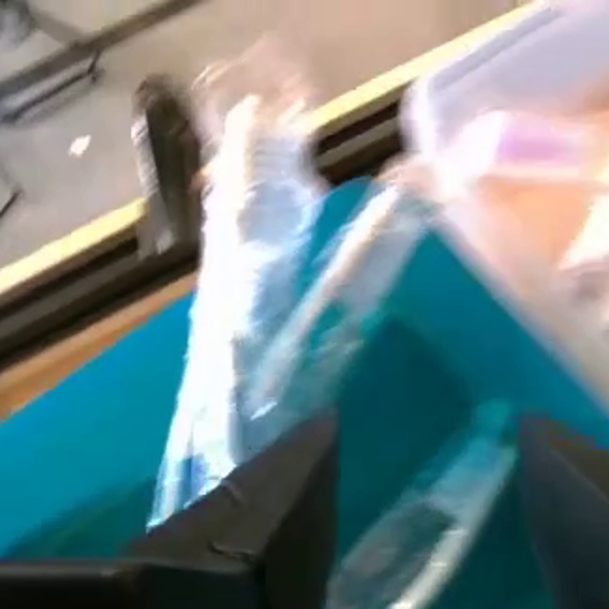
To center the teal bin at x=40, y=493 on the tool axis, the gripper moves 4.1 in to the left and 1.7 in down.
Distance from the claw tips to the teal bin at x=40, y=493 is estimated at 4.8 in.
